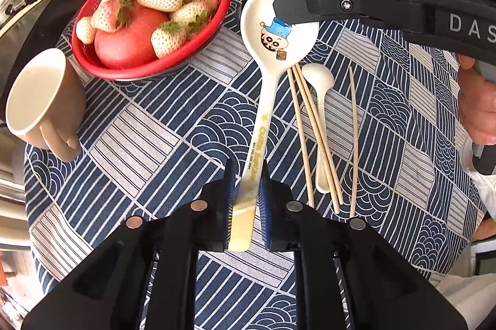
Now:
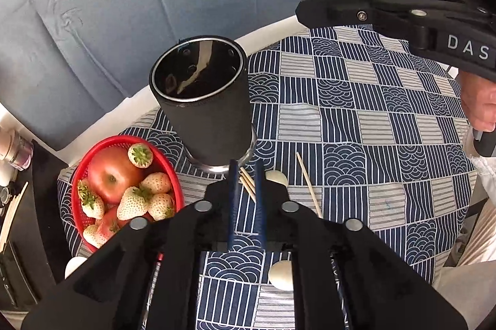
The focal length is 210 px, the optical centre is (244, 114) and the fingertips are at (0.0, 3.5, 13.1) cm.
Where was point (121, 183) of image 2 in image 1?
out of view
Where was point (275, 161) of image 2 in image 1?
[327, 62]
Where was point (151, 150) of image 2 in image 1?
out of view
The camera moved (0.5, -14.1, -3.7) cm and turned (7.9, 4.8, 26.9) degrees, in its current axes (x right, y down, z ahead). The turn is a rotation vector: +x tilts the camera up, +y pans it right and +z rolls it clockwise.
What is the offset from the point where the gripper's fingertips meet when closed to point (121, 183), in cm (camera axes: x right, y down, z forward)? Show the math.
Same point in image 1: out of view, so can't triangulate
Depth: about 20.6 cm
Right of the camera: about -14.4 cm
Down from the camera: about 8.1 cm
Offset = (right, down, depth) - fingertips = (-14.4, 8.1, 20.6) - (0.0, 3.5, 13.1) = (-14.4, 4.6, 7.5) cm
Between the fingers? no
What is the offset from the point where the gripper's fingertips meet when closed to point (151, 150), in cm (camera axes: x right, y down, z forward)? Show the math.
Same point in image 1: out of view, so can't triangulate
Depth: about 23.8 cm
Right of the camera: about -11.5 cm
Down from the camera: about 4.4 cm
Offset = (right, down, depth) - fingertips = (-11.5, 4.4, 23.8) - (0.0, 3.5, 13.1) = (-11.5, 0.9, 10.7) cm
Between the fingers? no
